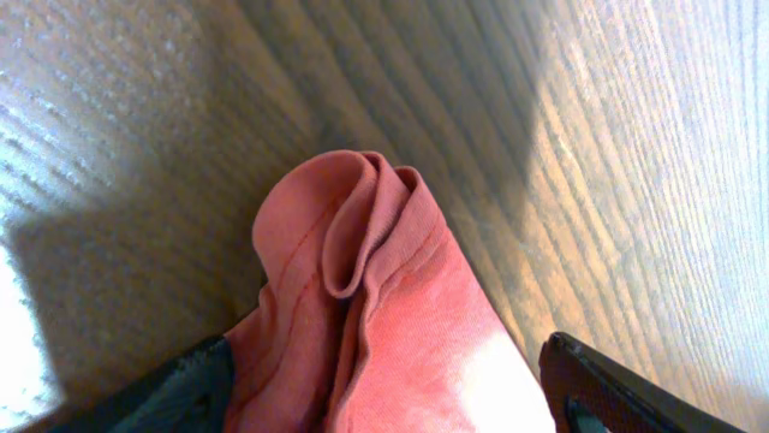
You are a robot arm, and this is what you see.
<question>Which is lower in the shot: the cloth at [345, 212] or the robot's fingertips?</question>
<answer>the robot's fingertips</answer>
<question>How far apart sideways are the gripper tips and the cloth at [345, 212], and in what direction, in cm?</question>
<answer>1 cm left</answer>
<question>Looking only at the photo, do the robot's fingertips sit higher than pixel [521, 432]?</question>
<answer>yes</answer>
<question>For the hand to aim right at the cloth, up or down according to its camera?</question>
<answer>up</answer>
